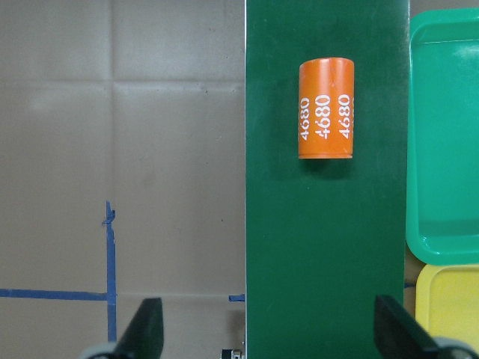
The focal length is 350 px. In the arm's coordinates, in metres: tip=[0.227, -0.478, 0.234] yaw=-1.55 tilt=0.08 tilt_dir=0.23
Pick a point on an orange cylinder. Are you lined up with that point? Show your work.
Orange cylinder: pixel (326, 78)
Where the gripper would land: (258, 240)
Offset right in the image ~ 0.056 m
Offset up in the image ~ 0.137 m
Image right, in the arm's axes = (cos(yaw), sin(yaw)) = (cos(-1.55), sin(-1.55)) = (0.021, -1.000)
Image up, in the arm's axes = (-sin(yaw), cos(yaw)) = (1.000, 0.021)
Move = offset right * image right + offset up * image up = 0.056 * (0.021, -1.000) + 0.137 * (1.000, 0.021) = (0.138, -0.053) m
Target = tip + move = (0.227, -0.478) + (0.138, -0.053) = (0.365, -0.531) m
Distance to move = sqrt(0.138**2 + (-0.053)**2) = 0.148 m
Lined up (within 0.02 m)? 0.148 >= 0.02, so no
